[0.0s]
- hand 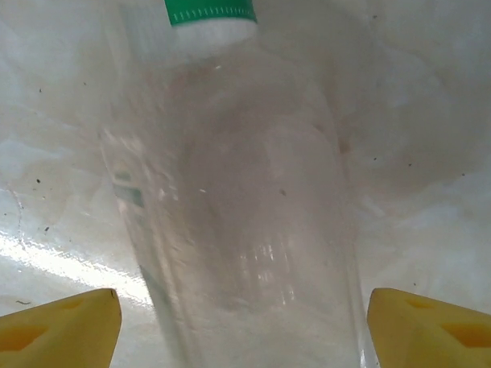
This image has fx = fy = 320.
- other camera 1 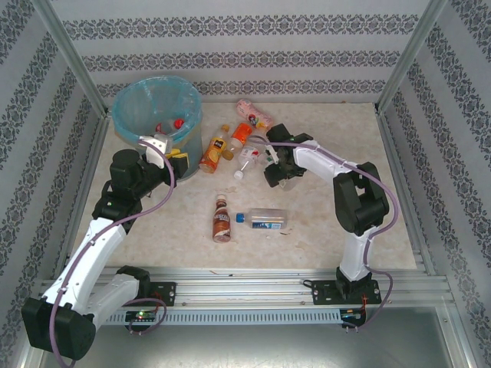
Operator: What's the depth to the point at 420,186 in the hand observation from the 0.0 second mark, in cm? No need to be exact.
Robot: 14 cm
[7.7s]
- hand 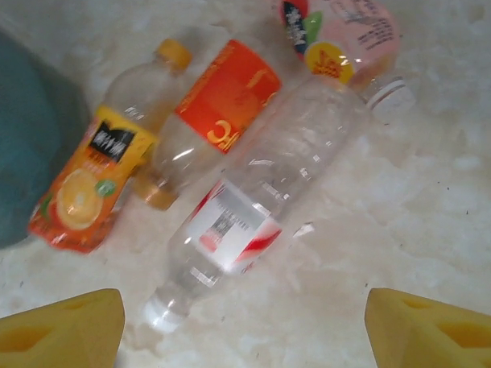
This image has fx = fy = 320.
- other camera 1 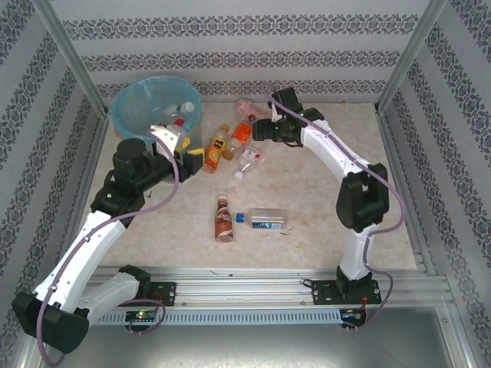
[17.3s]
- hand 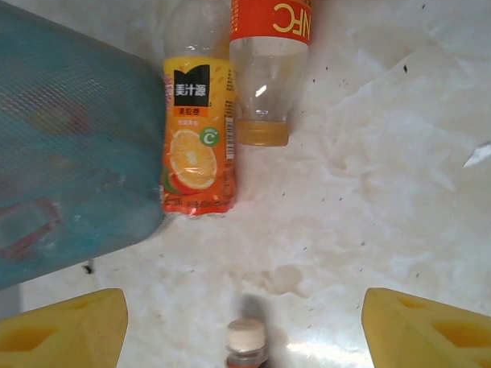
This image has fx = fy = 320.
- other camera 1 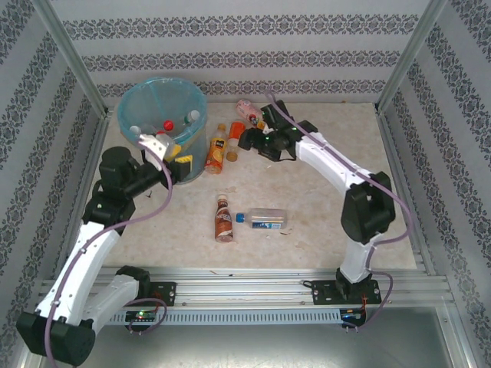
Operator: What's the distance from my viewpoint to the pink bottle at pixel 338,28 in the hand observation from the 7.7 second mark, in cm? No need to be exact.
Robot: 23 cm
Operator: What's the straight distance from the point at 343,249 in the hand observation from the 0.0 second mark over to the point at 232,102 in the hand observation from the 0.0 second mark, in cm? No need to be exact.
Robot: 8 cm
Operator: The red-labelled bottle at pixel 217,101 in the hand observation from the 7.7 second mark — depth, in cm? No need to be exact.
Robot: 24 cm
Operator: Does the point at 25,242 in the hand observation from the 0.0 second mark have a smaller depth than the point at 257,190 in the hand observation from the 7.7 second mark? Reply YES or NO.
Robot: YES
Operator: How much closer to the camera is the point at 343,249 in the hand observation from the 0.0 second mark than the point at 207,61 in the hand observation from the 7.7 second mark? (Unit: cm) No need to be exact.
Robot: 17 cm
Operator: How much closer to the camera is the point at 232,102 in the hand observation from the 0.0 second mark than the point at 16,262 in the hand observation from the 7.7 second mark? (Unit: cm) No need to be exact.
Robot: 20 cm
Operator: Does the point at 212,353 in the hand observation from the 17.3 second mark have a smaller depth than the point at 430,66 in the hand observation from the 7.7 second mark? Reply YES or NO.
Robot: NO
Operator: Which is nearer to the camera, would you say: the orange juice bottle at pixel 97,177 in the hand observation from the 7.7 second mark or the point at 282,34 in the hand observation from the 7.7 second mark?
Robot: the orange juice bottle at pixel 97,177 in the hand observation from the 7.7 second mark
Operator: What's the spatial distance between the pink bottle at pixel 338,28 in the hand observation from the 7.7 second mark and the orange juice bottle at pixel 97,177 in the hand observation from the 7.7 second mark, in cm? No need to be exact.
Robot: 22 cm
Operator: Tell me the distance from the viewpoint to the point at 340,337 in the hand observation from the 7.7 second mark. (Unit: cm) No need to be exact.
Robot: 25 cm
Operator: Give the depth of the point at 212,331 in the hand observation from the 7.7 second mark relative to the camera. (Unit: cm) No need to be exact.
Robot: 27 cm
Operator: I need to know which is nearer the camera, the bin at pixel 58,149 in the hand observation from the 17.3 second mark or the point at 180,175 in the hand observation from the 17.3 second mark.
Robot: the bin at pixel 58,149 in the hand observation from the 17.3 second mark
